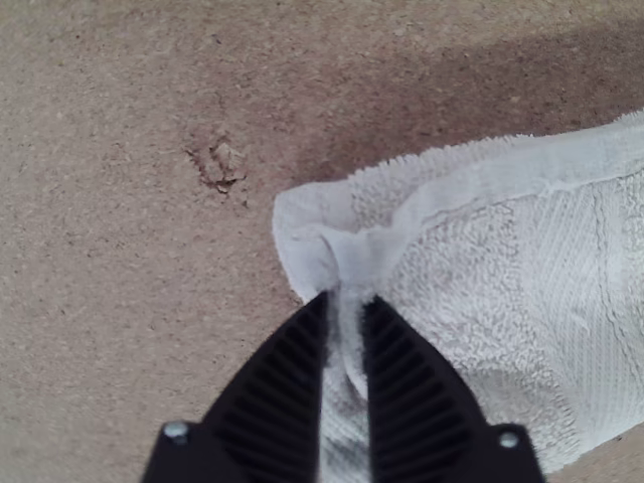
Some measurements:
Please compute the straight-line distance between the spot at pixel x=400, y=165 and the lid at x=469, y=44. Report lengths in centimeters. no lid visible
Can you see the towel? Return a boolean. true
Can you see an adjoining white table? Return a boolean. false
